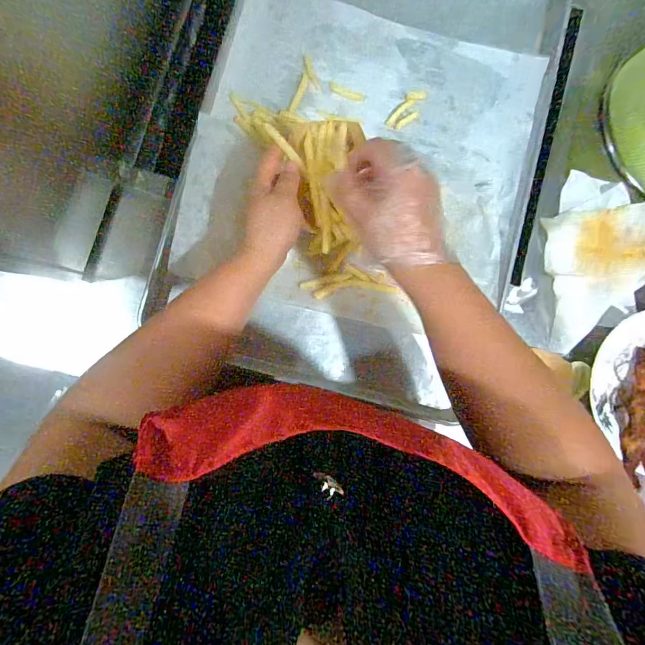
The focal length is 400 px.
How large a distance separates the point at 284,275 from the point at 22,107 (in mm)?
284

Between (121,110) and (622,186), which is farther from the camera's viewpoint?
(622,186)

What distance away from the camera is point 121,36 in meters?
0.367

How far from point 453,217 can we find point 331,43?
0.261 m

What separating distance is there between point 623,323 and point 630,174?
20.2cm

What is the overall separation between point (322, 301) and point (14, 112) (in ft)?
1.078

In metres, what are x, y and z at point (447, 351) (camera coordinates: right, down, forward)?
(0.097, 0.020, 0.328)

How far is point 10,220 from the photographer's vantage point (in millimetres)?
308

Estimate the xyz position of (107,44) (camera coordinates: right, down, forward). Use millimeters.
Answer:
(-212, -274, 356)

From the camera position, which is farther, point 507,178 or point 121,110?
point 507,178

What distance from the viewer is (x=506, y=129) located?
0.491 metres

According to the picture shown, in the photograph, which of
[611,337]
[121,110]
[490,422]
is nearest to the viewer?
[490,422]

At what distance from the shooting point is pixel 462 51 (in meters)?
0.486

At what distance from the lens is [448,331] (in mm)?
325

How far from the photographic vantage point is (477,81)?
49.0 centimetres

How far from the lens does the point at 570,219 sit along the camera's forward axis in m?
0.514

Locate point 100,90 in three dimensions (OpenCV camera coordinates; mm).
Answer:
(-222, -233, 366)

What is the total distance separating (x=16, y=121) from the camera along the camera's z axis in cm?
28.9

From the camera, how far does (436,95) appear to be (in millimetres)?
489

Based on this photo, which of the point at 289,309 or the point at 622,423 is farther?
the point at 622,423

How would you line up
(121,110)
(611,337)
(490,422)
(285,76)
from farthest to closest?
(611,337), (285,76), (121,110), (490,422)

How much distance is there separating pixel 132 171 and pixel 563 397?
1.549 feet

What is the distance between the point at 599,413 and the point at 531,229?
0.229 m
